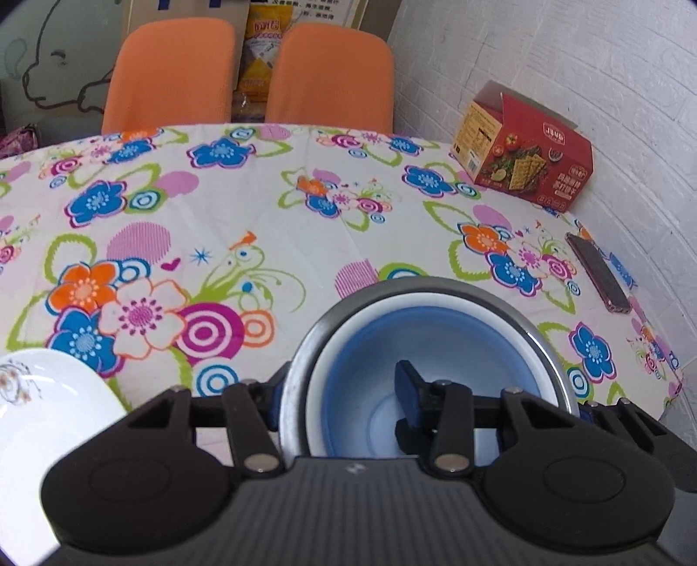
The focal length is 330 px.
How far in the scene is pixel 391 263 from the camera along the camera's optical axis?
29.4cm

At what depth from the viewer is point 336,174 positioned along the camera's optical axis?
0.37 meters

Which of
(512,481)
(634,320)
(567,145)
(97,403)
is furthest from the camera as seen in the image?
(567,145)

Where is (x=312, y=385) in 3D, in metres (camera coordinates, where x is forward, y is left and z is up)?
(0.112, 0.017, -0.034)

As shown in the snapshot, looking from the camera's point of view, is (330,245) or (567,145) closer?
(330,245)

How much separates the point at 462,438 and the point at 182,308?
0.672ft

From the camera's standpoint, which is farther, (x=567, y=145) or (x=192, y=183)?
(x=567, y=145)

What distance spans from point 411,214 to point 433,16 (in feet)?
3.12

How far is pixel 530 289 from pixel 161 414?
0.36 metres

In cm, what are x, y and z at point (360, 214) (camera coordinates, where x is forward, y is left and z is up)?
(33.0, -0.1, 7.7)

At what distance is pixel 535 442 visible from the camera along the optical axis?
0.06 m

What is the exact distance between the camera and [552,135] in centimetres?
41.3

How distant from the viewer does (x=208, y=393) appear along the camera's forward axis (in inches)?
6.86

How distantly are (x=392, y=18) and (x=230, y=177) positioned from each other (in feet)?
4.01

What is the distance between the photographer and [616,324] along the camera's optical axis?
0.34m

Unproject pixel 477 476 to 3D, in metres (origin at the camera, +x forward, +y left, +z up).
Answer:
(0.057, -0.025, -0.040)

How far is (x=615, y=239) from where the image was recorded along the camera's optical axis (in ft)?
1.47

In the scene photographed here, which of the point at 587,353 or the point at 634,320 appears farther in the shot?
the point at 634,320

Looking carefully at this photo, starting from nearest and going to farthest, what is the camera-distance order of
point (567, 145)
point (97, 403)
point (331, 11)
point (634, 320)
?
1. point (97, 403)
2. point (634, 320)
3. point (567, 145)
4. point (331, 11)

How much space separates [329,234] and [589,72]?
615 millimetres

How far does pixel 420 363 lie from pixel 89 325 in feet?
0.74

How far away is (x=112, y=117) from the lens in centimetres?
56.5

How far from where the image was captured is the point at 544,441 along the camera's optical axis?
6.1cm
